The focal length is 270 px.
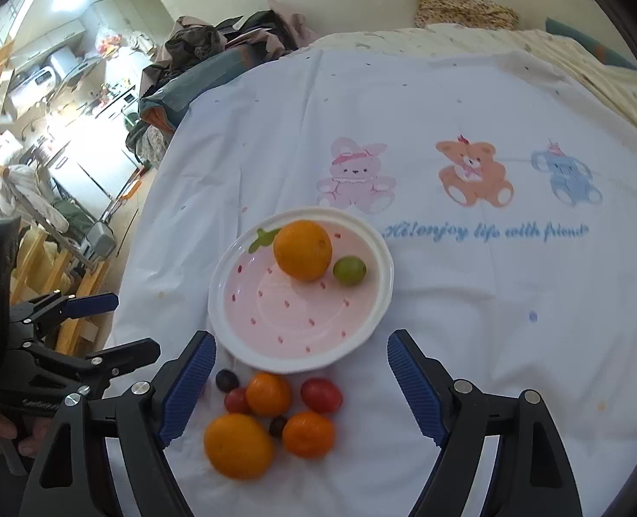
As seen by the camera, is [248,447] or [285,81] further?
[285,81]

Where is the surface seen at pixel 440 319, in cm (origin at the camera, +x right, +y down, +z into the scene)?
(11.1, 5.5, 21.8)

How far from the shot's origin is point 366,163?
363 mm

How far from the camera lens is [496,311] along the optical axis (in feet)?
0.66

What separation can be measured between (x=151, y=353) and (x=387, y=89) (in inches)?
23.00

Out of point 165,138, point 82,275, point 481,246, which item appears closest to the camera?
point 481,246

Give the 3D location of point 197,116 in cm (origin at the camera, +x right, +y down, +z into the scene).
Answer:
(-24.7, -29.9, 45.4)

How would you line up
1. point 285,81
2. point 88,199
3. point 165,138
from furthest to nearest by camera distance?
point 88,199 → point 285,81 → point 165,138

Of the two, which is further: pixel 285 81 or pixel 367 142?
pixel 285 81

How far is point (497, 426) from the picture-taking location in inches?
2.27

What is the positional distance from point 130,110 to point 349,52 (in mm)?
2469

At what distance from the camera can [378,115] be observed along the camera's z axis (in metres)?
0.41

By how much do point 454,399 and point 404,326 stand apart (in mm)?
163

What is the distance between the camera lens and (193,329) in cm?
27.3

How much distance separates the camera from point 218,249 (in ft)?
1.10

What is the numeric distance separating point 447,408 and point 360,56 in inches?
32.12

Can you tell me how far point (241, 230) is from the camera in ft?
1.16

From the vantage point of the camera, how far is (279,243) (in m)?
0.27

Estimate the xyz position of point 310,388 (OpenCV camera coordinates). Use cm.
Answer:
(-0.6, 10.9, 20.4)

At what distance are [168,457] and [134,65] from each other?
3271mm

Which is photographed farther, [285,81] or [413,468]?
[285,81]

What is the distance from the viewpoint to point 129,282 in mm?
352

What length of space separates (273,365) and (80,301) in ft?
0.61
